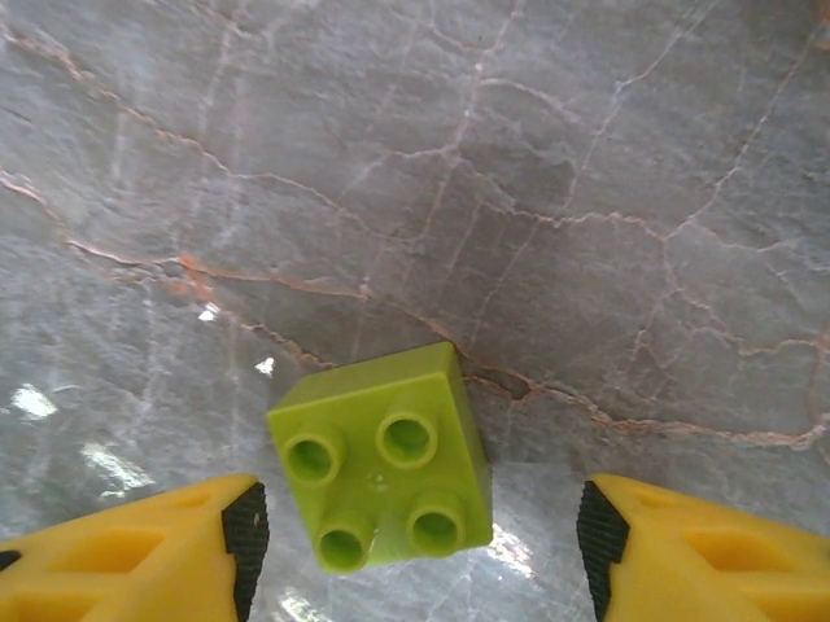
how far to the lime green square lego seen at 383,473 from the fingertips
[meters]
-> 0.015 m
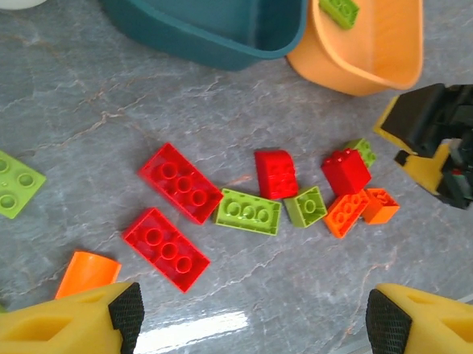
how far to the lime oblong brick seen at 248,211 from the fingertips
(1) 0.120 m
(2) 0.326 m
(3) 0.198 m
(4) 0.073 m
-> 3
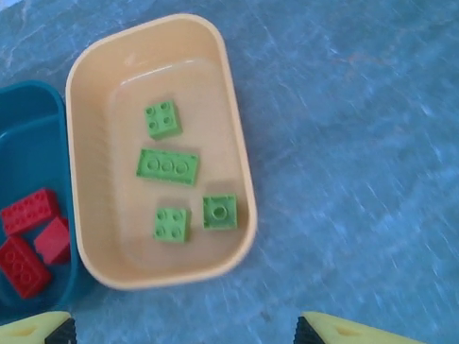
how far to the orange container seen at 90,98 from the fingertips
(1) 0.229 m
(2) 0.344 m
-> 2
